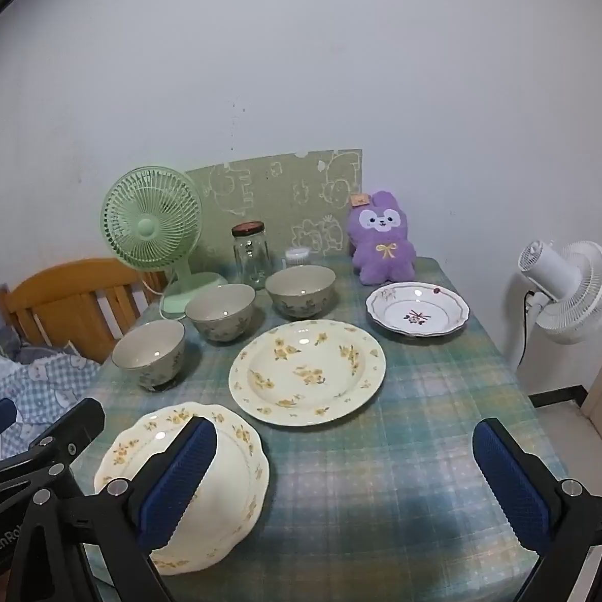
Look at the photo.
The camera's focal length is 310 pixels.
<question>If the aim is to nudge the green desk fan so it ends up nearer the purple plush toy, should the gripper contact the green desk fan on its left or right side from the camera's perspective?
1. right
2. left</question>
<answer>2.</answer>
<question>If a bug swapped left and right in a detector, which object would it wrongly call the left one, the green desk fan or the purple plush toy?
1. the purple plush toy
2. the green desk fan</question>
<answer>1.</answer>
